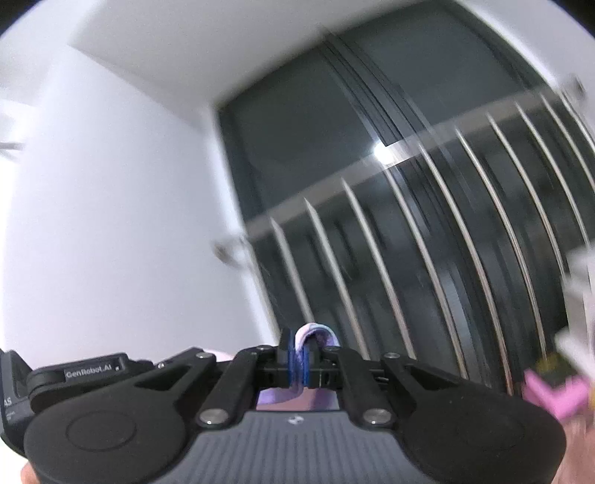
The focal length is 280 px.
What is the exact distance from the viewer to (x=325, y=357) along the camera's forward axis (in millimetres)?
105

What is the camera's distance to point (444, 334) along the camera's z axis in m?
0.712

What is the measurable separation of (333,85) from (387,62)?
0.825ft

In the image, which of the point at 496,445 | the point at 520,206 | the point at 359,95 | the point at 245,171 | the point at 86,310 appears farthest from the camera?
the point at 245,171

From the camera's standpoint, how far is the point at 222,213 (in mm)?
1111

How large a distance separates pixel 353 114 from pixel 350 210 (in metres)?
0.402

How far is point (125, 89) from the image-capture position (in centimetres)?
80.1

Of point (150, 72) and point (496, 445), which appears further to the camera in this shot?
point (150, 72)

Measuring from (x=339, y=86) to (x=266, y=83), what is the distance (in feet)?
1.310

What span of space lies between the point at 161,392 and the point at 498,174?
90.2cm

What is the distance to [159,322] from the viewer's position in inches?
26.95

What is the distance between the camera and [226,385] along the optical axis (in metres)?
0.070

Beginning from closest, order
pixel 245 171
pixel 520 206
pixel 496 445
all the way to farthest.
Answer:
pixel 496 445
pixel 520 206
pixel 245 171

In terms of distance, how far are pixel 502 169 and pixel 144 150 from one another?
119.0 centimetres

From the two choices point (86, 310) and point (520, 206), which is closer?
point (86, 310)

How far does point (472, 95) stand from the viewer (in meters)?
0.695

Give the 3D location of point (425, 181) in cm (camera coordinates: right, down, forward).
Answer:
(39.7, -27.6, 76.0)

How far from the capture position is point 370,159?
30.72 inches

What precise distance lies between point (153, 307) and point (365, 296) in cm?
62.2

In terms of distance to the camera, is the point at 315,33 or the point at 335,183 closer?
the point at 335,183

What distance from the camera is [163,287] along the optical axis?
2.416 ft

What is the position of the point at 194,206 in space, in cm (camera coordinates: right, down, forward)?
(-38.6, -23.9, 97.5)

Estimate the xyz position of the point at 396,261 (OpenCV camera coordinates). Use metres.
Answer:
(0.300, -0.028, 0.798)
